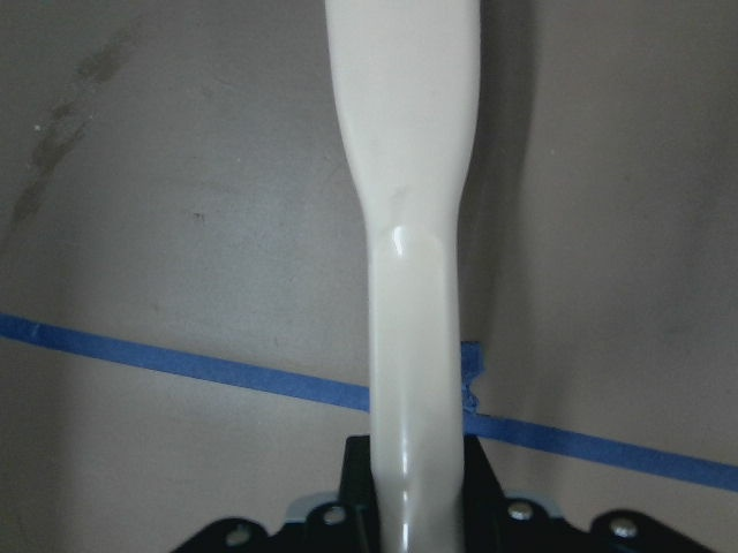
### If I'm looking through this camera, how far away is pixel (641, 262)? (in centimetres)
18.9 centimetres.

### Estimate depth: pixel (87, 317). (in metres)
0.213 metres.

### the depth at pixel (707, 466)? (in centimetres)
19.9 centimetres.

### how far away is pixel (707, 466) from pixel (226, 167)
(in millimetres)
210 millimetres.

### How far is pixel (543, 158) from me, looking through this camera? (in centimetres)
18.6 centimetres.

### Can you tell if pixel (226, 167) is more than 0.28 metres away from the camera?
Nope.

